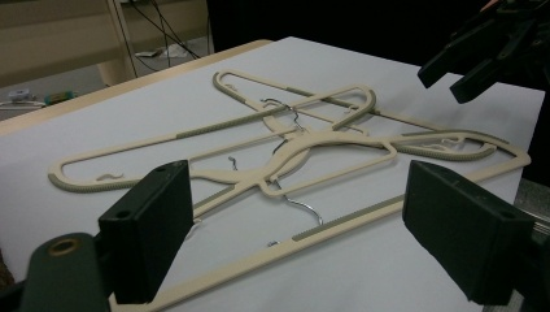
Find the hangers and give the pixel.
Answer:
[305,139]

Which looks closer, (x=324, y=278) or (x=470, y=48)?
(x=324, y=278)

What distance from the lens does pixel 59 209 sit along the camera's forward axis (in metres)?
0.254

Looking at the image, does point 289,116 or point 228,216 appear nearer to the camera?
point 228,216

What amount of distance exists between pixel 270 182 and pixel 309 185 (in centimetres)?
3.9

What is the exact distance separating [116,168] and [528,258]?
32.8cm

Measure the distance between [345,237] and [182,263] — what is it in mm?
132

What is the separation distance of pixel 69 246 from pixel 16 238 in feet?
0.788

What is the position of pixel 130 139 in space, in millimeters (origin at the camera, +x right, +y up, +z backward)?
(-176, 20, -341)

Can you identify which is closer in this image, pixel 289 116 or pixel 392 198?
pixel 392 198

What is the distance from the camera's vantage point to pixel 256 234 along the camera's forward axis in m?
0.235

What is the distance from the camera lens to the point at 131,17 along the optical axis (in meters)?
1.539

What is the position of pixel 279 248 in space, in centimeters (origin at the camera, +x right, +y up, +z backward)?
(0.3, -7.4, -22.4)

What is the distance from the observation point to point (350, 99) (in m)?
0.428

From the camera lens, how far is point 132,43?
1602 millimetres

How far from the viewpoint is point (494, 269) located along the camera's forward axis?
67mm

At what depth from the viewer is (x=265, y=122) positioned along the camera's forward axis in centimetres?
37.2

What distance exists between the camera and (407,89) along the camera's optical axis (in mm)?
455
